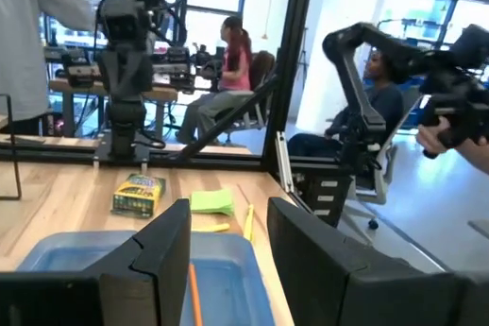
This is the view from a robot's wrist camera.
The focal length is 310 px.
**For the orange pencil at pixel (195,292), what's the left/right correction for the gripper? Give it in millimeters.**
left 16 millimeters

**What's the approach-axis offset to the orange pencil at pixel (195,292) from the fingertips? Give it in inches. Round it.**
approx. 8 inches

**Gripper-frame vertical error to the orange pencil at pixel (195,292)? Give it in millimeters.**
down 224 millimeters

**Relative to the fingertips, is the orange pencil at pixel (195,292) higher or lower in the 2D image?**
lower

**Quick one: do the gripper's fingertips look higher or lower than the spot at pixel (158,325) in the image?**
higher

